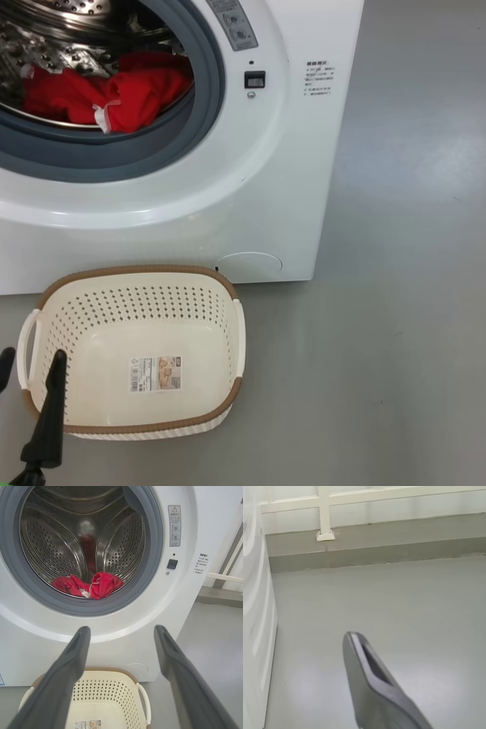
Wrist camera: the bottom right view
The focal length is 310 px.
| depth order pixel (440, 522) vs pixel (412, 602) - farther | Pixel (440, 522). |
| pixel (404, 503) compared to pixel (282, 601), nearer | Pixel (282, 601). |
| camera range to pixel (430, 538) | 4 feet. |
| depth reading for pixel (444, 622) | 3 feet. |
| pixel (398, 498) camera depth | 4 feet. |
